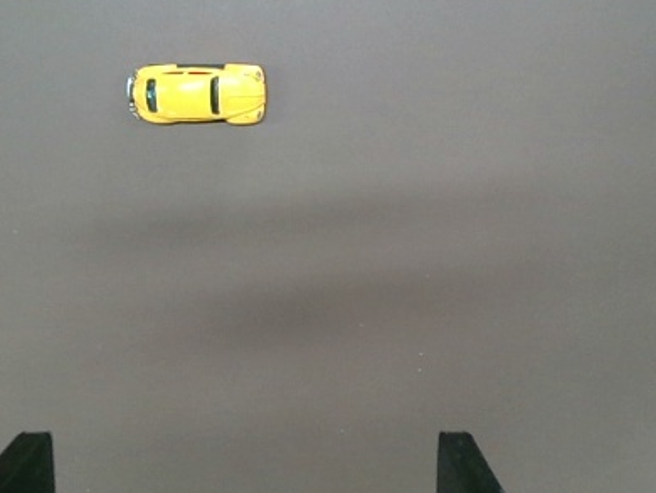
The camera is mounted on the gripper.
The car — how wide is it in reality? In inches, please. 1.7
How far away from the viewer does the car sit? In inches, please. 19.7
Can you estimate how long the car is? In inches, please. 4.4
